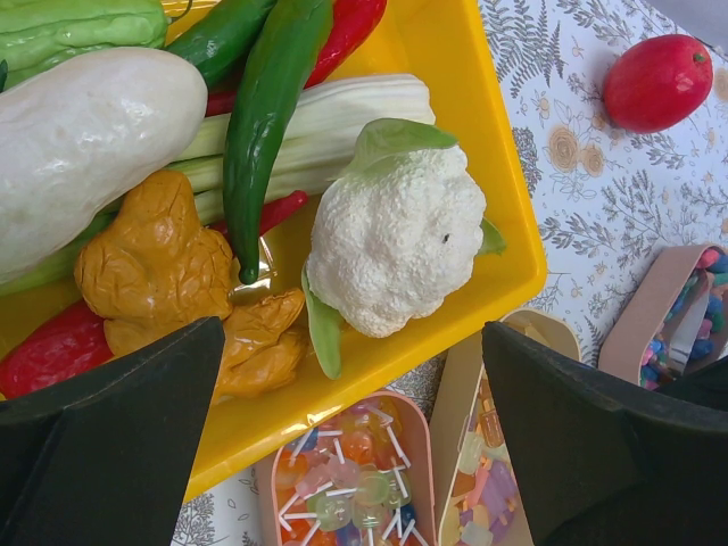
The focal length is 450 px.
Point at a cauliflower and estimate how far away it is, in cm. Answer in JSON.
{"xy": [398, 233], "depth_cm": 21.2}
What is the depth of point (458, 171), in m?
0.233
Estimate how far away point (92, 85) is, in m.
0.158
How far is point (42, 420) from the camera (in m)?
0.066
